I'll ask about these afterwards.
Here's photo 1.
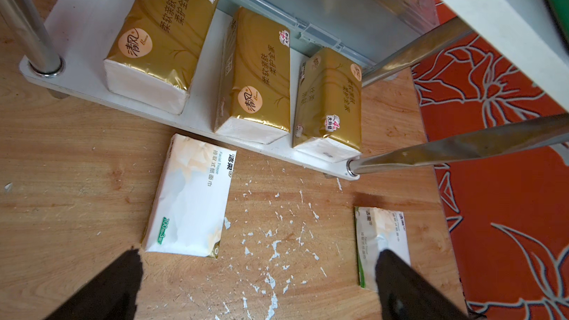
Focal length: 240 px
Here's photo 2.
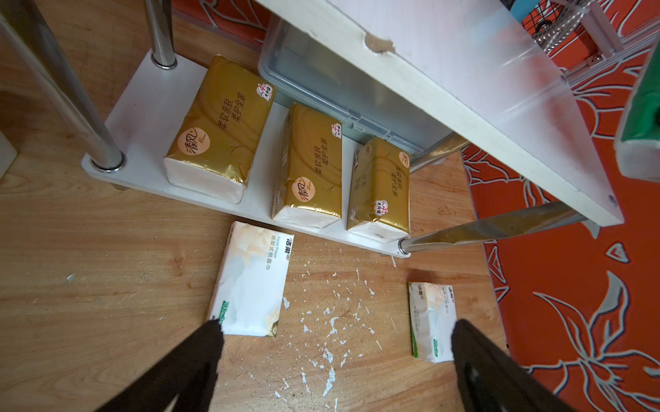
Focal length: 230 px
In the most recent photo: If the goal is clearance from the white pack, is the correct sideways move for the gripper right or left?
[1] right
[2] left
[2] left
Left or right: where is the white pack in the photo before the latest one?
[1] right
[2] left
[2] left
